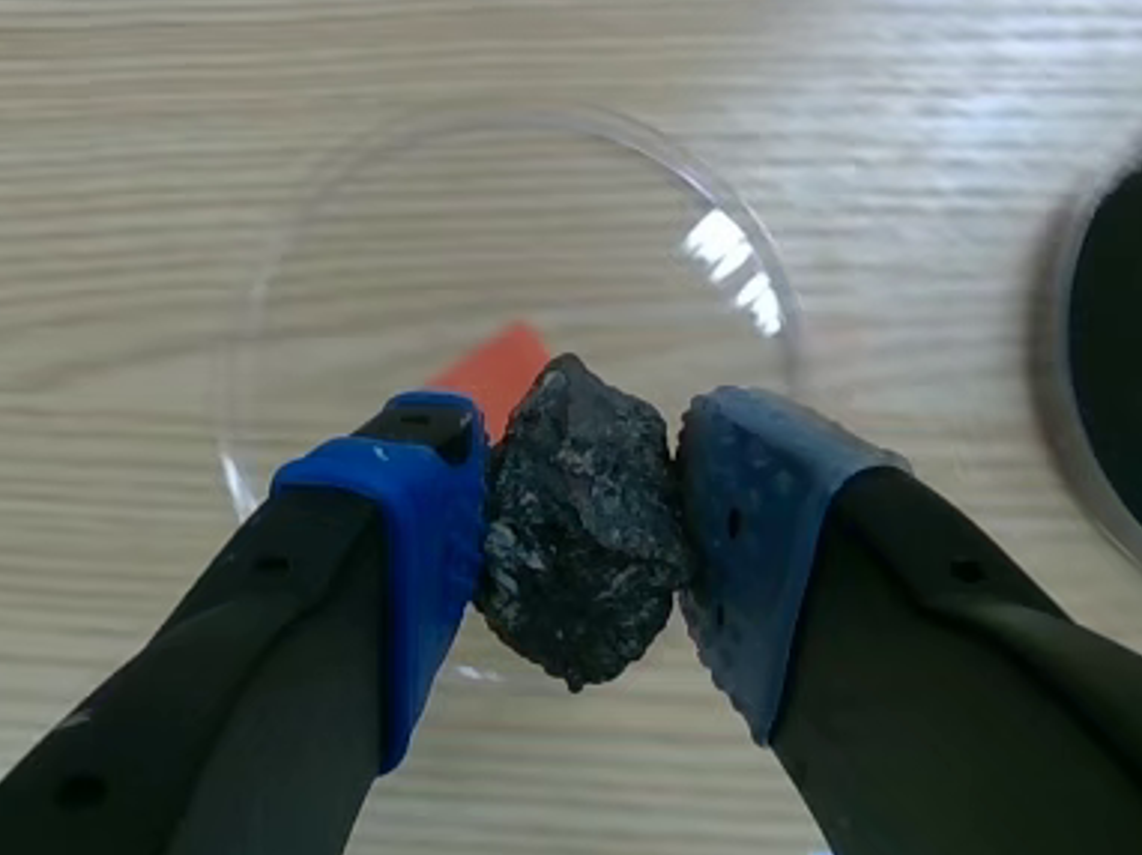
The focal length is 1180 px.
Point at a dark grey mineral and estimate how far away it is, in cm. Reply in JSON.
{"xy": [587, 560], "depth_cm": 13.6}
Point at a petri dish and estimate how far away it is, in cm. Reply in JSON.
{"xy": [467, 225], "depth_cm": 19.1}
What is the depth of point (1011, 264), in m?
0.183
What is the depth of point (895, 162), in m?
0.187
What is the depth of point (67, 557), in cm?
19.2
